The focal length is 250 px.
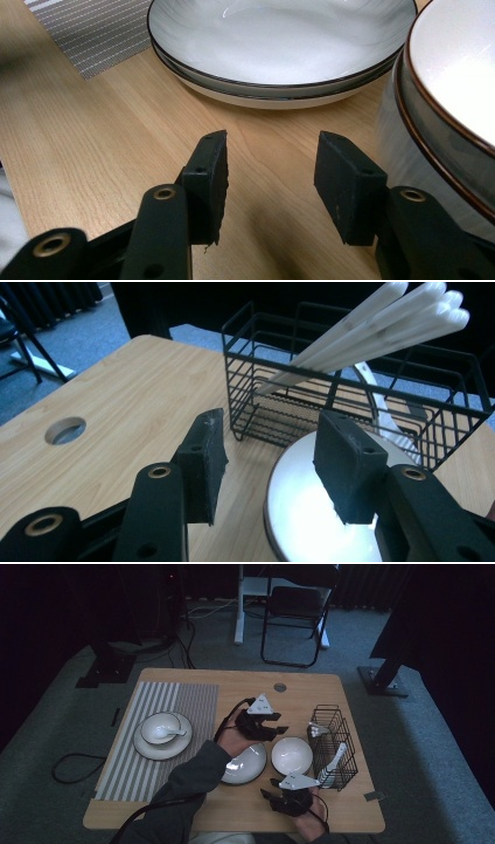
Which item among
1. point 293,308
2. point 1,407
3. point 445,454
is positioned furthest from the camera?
point 1,407

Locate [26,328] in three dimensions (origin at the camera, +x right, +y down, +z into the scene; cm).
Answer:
(-89.0, -38.1, 101.2)

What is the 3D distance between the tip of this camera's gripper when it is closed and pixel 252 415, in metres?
0.21

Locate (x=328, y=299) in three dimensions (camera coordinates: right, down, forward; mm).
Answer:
(331, -506, 1030)

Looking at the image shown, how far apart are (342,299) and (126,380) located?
3.071 ft

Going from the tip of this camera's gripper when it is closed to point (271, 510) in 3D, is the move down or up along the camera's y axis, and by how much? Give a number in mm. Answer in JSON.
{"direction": "down", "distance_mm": 49}

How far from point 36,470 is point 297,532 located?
11.95 inches

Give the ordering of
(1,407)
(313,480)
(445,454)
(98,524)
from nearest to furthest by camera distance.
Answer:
(98,524) < (313,480) < (445,454) < (1,407)

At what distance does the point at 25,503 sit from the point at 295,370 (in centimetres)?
30.4

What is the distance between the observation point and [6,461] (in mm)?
298

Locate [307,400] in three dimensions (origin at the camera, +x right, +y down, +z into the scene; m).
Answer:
(0.086, -0.032, 0.365)

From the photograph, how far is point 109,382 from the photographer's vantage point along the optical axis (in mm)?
398

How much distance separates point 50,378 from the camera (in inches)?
55.14

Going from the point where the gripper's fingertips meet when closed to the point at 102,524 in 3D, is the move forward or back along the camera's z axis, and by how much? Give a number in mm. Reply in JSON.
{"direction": "back", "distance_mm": 50}

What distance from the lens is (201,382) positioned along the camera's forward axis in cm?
39.7

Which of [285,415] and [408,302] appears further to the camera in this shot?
[285,415]

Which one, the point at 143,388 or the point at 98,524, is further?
the point at 143,388

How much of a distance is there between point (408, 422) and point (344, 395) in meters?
0.09

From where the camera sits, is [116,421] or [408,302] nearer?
[408,302]

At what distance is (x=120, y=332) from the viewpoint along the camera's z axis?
175.2 cm

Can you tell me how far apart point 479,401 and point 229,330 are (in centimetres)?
133.4

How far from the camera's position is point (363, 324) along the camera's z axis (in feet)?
0.44

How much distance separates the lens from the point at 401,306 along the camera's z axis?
4.39 inches

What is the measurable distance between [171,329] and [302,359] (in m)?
1.79

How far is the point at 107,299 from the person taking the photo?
213.9 centimetres

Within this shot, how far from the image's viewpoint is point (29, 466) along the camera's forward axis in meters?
0.29

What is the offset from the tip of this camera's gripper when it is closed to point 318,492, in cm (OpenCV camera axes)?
(3.7, 3.9, 5.5)
